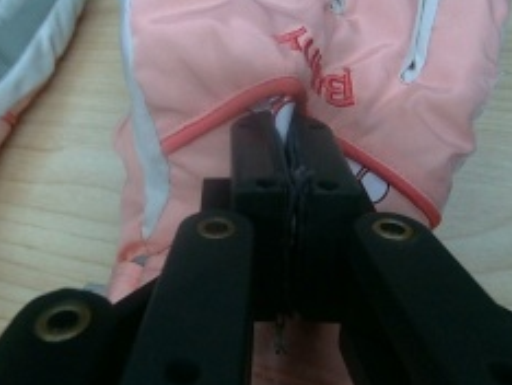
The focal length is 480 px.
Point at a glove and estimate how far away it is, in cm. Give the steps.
Pixel: (278, 16)
Edges: (127, 82), (490, 92)
Size in pixels = √((490 - 127)² + (92 - 82)²) = 363 px
Actual size ≈ 9.9 cm
Distance from the camera = focal length × actual size / size in pixels = 480 × 9.9 / 363 = 13.1 cm
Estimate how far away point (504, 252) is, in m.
0.163
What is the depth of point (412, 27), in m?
0.138
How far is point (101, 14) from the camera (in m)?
0.241
